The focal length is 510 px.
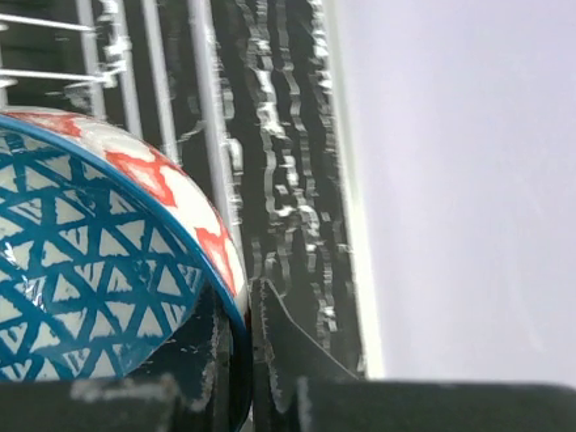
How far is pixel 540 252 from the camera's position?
1.733 ft

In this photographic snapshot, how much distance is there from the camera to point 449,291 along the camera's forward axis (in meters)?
0.59

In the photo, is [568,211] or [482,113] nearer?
[568,211]

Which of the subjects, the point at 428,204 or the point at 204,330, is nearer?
the point at 204,330

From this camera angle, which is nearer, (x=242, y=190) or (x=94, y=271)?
(x=94, y=271)

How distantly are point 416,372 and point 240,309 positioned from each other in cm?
57.7

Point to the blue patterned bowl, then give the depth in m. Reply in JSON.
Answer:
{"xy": [22, 258], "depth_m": 0.164}

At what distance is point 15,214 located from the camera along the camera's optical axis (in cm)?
15.8

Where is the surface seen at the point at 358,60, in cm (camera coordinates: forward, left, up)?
(61.6, -8.2, 18.3)

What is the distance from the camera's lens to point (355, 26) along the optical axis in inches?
24.03

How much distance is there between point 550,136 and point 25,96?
45.8 centimetres

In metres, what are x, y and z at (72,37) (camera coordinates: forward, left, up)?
(0.331, 0.143, 0.119)

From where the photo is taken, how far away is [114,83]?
0.35 metres

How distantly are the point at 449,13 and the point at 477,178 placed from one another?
0.17 metres

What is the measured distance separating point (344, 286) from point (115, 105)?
1.005 ft

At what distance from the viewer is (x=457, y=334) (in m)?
0.60

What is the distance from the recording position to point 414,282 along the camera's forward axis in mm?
617

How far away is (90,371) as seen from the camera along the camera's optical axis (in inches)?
6.77
